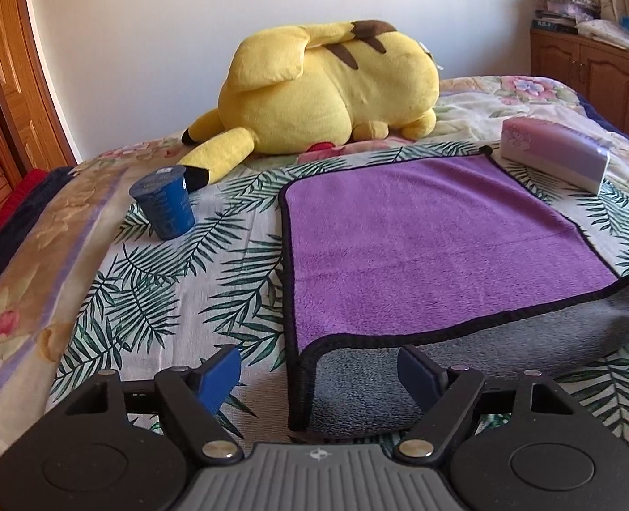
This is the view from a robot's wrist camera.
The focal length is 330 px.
Distance, the purple-and-grey fleece towel at (429,249) to the point at (335,58)? (in meters) Answer in JSON. -> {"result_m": 0.388}
Find the difference in distance from the camera, the point at (439,48) versus the purple-and-grey fleece towel at (429,249). (in meters) Answer in JSON. -> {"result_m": 1.036}
is the point at (335,58) further away than 0.26 meters from cam
Answer in JSON. -> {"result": true}
